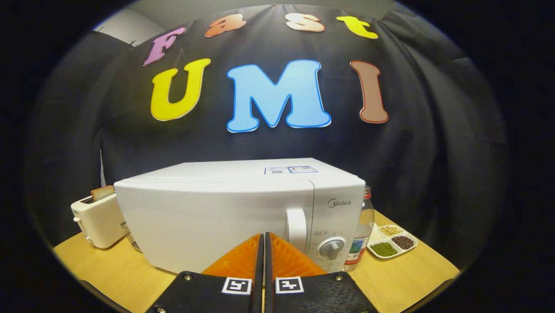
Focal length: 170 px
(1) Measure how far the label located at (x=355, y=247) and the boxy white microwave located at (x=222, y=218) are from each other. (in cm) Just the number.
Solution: 23.3
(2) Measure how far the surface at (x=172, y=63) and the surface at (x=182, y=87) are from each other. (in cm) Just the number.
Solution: 21.5
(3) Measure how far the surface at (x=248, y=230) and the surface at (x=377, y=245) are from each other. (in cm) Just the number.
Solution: 34.7
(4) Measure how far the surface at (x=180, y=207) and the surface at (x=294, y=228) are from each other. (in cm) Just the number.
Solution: 14.1
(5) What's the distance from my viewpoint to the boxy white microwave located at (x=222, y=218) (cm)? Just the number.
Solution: 17.6
